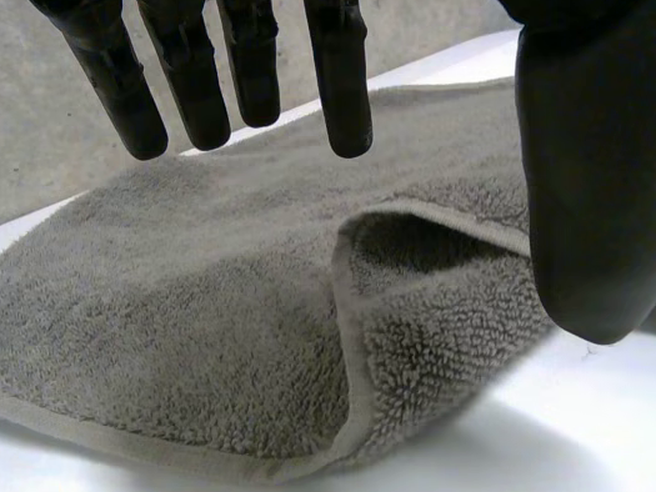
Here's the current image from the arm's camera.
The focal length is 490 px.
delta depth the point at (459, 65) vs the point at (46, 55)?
174 millimetres
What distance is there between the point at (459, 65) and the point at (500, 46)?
117 millimetres
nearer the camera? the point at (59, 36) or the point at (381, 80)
the point at (59, 36)
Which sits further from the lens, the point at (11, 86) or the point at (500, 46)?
the point at (500, 46)
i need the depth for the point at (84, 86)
578 millimetres
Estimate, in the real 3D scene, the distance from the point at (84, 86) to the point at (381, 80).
411 millimetres
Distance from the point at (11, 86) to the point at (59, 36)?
76 millimetres
